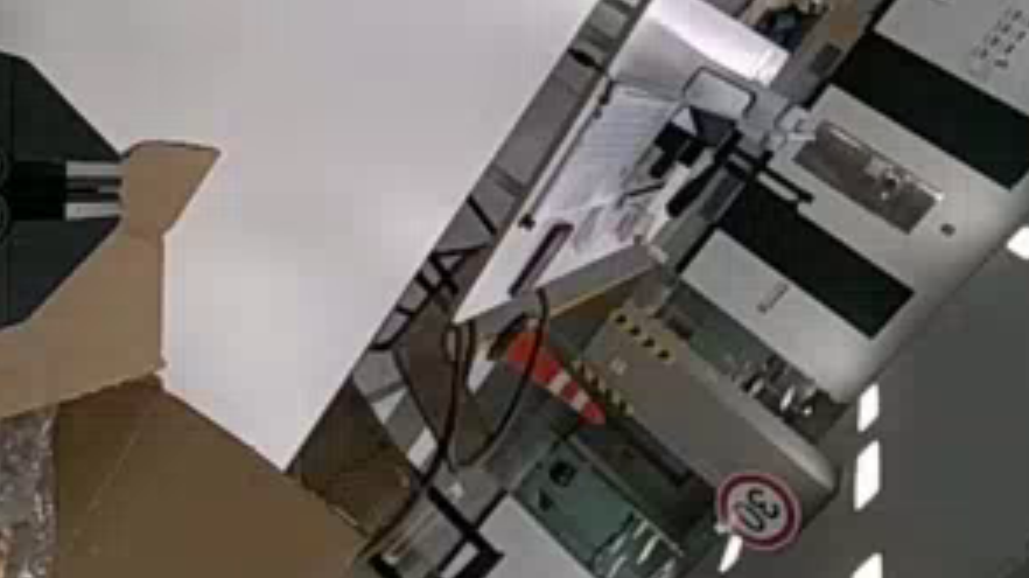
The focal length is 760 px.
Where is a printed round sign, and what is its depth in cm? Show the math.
Position in the image: (754, 499)
Opposite edges: (719, 511), (799, 511)
Size in pixels = 799 − 719 = 80 px
Real size ≈ 44.0 cm
Depth = focal length × real size / size in pixels = 760 × 44.0 / 80 = 418.0 cm
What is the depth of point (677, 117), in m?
1.362
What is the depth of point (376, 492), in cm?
176.2
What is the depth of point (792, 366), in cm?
927.4
